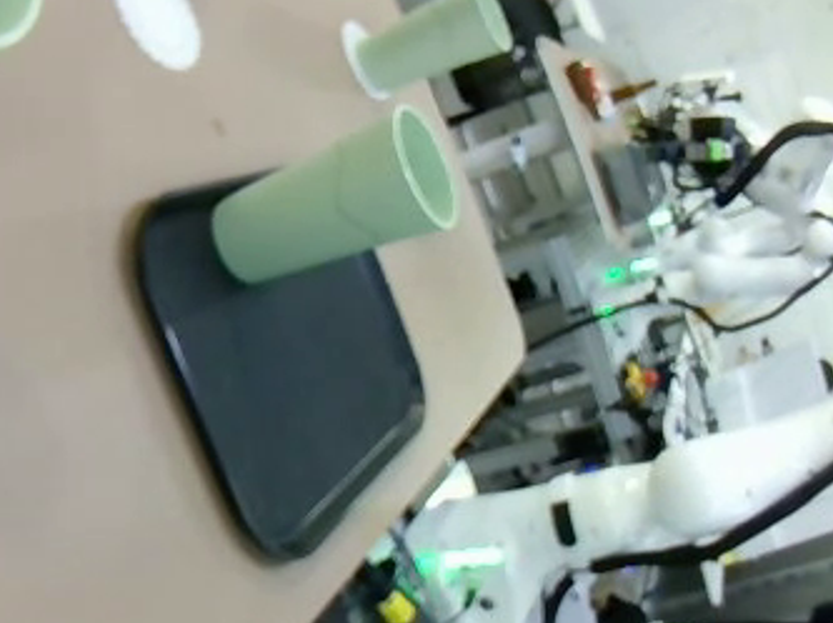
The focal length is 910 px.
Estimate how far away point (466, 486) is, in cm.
124.5
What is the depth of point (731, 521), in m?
0.960
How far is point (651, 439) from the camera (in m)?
2.482
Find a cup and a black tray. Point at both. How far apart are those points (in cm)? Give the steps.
Cup: pixel (378, 188), depth ≈ 56.4 cm
Black tray: pixel (293, 369), depth ≈ 69.3 cm
Difference in the image plane ≈ 12.8 cm
Depth difference = 69.3 - 56.4 = 12.9 cm
Total distance = √(difference in the image plane² + depth difference²) = √(12.8² + 12.9²) = 18.2 cm
